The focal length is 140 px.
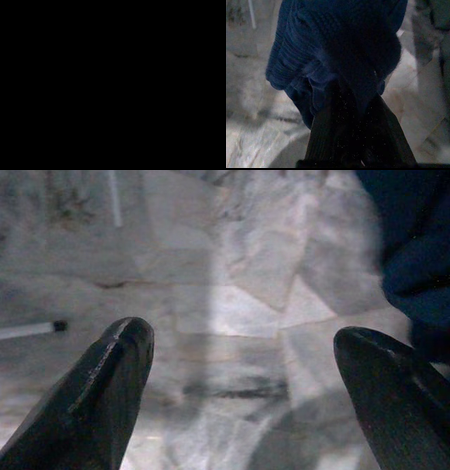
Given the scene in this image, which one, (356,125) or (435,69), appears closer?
(356,125)

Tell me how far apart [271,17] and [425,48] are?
1.001 metres

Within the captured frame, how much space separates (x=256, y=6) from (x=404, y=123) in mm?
1143

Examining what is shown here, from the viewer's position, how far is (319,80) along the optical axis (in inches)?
3.39

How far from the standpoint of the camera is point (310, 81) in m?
0.096

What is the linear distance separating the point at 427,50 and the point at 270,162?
41.15 inches

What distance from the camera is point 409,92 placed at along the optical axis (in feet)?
2.562

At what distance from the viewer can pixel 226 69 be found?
0.740 metres

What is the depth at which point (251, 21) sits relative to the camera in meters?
0.884

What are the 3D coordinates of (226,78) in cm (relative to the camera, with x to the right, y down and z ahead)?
(-56.3, -2.2, 71.5)

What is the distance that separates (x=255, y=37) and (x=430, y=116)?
1.079 metres

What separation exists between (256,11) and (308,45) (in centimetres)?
109.4

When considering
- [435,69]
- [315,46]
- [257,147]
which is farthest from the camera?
[435,69]

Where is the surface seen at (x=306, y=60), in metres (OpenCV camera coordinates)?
(-0.017, -0.012, 0.078)

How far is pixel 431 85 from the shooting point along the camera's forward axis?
81.4 cm

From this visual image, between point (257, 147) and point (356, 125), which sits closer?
point (356, 125)

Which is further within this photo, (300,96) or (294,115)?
(294,115)

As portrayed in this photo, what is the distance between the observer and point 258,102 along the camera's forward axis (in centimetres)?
68.1

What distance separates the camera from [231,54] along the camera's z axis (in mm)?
789

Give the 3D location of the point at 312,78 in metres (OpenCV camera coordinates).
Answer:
(-0.016, -0.003, 0.091)

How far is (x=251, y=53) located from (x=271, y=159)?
1.868 ft

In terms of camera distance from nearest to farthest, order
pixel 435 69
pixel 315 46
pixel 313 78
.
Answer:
1. pixel 315 46
2. pixel 313 78
3. pixel 435 69

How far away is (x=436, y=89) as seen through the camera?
0.809m
